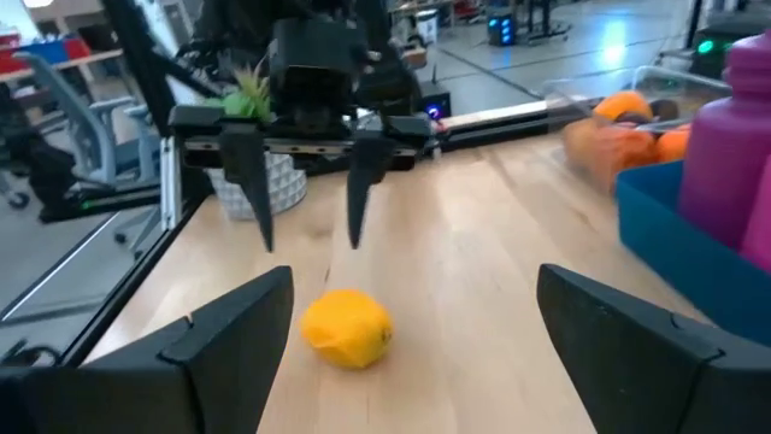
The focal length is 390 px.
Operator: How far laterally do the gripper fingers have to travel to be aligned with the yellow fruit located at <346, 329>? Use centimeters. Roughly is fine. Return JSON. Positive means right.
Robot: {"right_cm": -4}
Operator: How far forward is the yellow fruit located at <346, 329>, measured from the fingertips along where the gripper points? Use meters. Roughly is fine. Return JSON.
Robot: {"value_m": 0.14}
